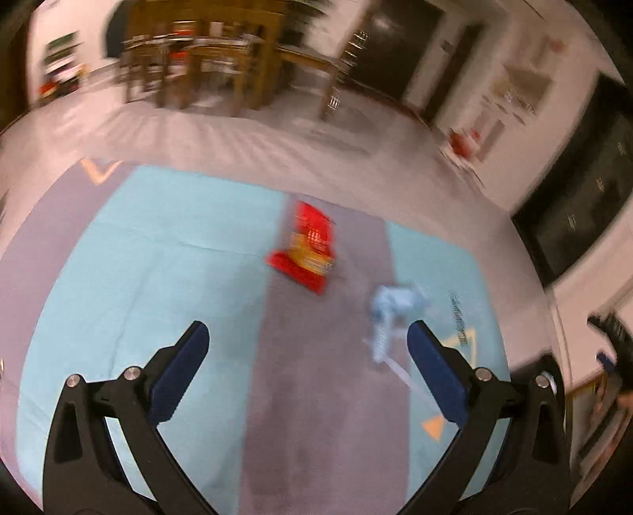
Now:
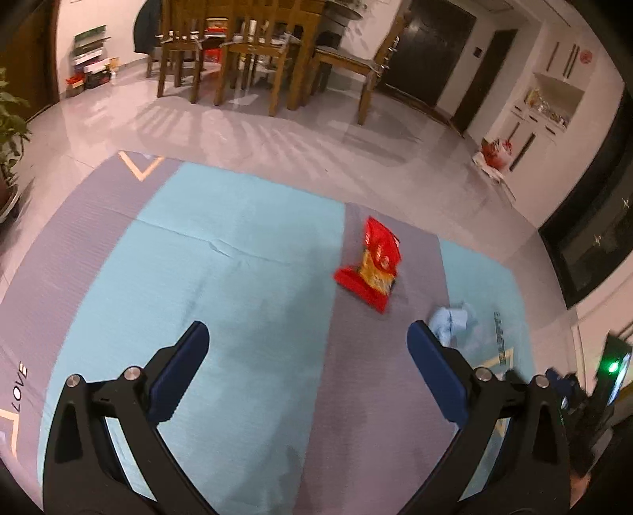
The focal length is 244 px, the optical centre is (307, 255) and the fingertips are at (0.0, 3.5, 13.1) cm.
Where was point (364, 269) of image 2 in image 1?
[295, 252]
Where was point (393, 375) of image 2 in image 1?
[332, 353]
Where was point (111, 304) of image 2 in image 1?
[71, 298]
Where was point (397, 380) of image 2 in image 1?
[337, 359]
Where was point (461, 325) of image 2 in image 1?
[407, 304]
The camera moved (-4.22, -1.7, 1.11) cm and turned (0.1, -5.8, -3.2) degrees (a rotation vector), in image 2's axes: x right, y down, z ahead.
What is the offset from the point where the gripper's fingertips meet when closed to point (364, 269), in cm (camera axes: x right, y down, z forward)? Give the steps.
Same point in image 1: (295, 252)
Lens distortion: small
With the camera's turn undone = (295, 252) rotated by (-0.1, 5.8, 3.2) degrees = (320, 252)
Parallax in x = 320 − 364 = -44 px
Pixels from centre = 320 − 307 = 13 px
Depth = (focal length × move right − pixels from centre × move ahead) ÷ parallax = (244 × (-4.22) − 13 × 1.11) ÷ (-44) = (-1029.68 − 14.43) ÷ (-44) = -1044.11 ÷ (-44) = 23.7 cm
Right of the camera = (x − centre x) × depth ÷ focal length = (364 − 307) × 23.7 ÷ 244 = 5.5 cm
Down from the camera = (y − centre y) × depth ÷ focal length = (269 − 255) × 23.7 ÷ 244 = 1.4 cm
From the fingertips = (right, down, depth) − fingertips = (5.5, 1.4, 23.7) − (0.0, 3.5, 13.1) = (5.5, -2.1, 10.6) cm
If I closed now, would that point be between the fingertips? no
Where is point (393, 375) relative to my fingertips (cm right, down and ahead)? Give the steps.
Same point in image 1: (332, 353)
Lens distortion: too large to triangulate
Depth by eye ≈ 20.7 cm
Right of the camera ≈ 8.4 cm
Down from the camera ≈ 11.7 cm
From the fingertips = (right, down, depth) − fingertips = (8.4, 11.7, 20.7) − (0.0, 3.5, 13.1) = (8.4, 8.2, 7.6) cm
If I closed now, would that point be between the fingertips? no
